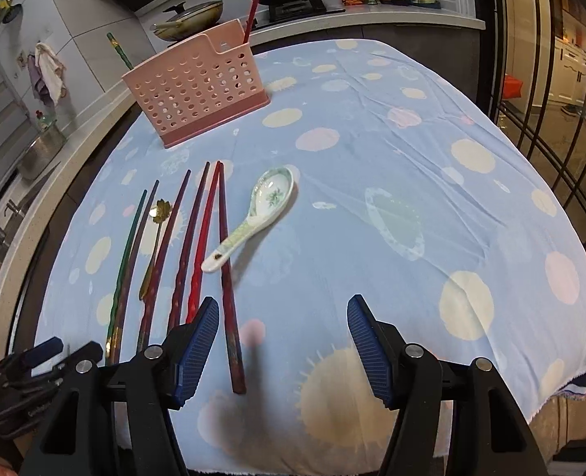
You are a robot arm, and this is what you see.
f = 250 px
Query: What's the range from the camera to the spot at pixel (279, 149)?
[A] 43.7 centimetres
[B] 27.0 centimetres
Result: [B] 27.0 centimetres
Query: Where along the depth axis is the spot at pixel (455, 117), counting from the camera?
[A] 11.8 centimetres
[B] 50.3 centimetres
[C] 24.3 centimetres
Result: [C] 24.3 centimetres
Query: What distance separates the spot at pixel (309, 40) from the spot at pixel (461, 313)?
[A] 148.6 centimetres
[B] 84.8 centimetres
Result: [B] 84.8 centimetres
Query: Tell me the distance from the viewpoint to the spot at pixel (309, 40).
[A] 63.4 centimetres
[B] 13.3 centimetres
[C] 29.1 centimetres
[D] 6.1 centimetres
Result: [A] 63.4 centimetres
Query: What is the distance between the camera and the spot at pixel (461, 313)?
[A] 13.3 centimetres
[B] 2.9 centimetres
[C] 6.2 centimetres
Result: [A] 13.3 centimetres
